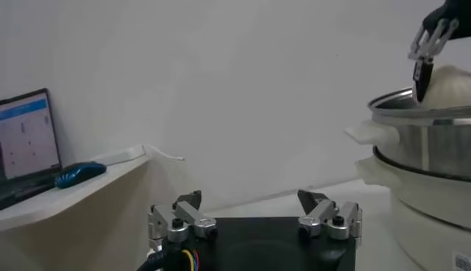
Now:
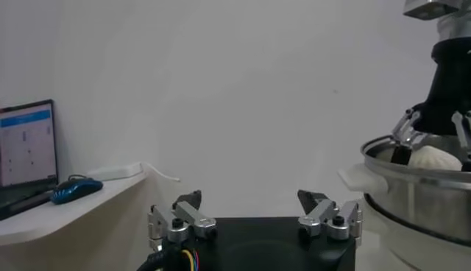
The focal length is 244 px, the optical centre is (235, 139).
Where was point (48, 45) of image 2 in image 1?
[35, 31]
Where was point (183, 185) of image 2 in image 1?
[187, 164]
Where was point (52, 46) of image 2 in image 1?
[40, 32]
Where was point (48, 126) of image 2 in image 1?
[45, 115]
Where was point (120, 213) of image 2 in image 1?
[127, 197]
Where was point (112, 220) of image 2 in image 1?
[120, 205]
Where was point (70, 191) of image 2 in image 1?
[73, 175]
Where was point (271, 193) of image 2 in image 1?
[276, 165]
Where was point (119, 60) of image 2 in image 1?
[110, 41]
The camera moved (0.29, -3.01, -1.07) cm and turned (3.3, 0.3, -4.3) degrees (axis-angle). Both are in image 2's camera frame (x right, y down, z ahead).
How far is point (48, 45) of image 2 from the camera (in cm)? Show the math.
Same point in image 1: (35, 31)
Lens distortion: small
With the camera's turn undone = (35, 31) rotated by (-3.3, -0.3, 4.3) degrees = (46, 33)
Shift in y = 33 - 45 = -12 px
Pixels from centre = 33 - 139 = -106 px
Depth = (focal length · move down - pixels from centre · move ahead) / shift = (244 · (-3.01) - (-106) · (-1.07)) / (-12) = (-734.44 - 113.42) / (-12) = -847.86 / (-12) = 70.7 cm
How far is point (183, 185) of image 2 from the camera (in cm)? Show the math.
Same point in image 1: (187, 164)
Lens distortion: small
With the camera's turn undone = (187, 164) rotated by (-3.3, -0.3, 4.3) degrees = (183, 175)
Shift in y = 175 - 185 = -10 px
Pixels from centre = 175 - 139 = 36 px
Depth = (focal length · move down - pixels from centre · move ahead) / shift = (244 · (-3.01) - 36 · (-1.07)) / (-10) = (-734.44 - (-38.52)) / (-10) = -695.92 / (-10) = 69.6 cm
